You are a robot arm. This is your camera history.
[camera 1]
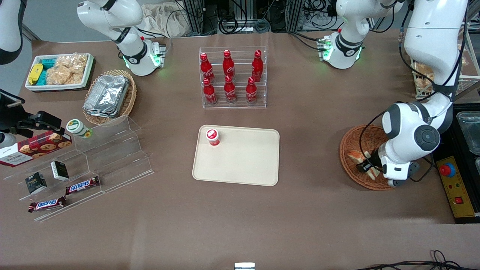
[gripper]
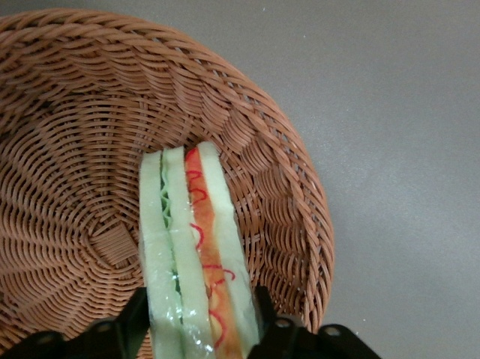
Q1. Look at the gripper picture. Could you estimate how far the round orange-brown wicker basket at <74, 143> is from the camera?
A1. 19.4 cm

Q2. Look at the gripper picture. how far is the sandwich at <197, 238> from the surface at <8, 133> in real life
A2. 15.5 cm

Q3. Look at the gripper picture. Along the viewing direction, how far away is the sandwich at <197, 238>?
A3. 14.8 cm

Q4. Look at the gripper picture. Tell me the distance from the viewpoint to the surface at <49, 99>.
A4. 18.8 cm

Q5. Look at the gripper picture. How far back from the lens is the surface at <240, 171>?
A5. 20.3 cm

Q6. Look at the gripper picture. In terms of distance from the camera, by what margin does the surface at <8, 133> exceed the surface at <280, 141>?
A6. 3.2 cm

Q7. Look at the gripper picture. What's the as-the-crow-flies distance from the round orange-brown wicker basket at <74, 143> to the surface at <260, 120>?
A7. 12.8 cm

